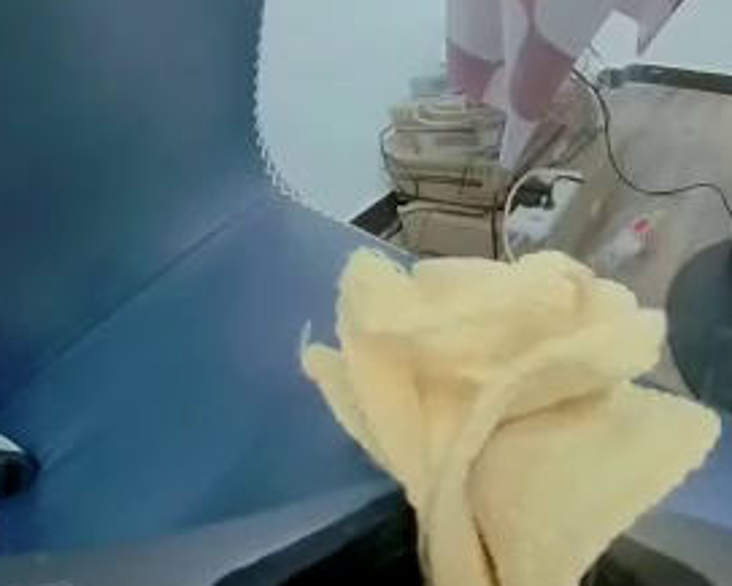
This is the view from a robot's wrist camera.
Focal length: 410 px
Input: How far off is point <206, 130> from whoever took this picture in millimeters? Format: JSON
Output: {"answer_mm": 269}
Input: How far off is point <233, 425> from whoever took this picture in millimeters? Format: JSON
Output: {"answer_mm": 177}
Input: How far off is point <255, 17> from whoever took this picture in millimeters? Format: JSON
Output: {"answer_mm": 241}
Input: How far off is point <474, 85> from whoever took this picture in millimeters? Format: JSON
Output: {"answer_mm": 359}
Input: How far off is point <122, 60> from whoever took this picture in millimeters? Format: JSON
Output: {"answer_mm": 213}
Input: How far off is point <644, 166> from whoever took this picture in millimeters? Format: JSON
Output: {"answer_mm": 903}
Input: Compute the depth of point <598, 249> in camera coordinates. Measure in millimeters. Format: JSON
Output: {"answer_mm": 756}
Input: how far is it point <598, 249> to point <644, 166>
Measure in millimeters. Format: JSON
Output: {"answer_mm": 396}
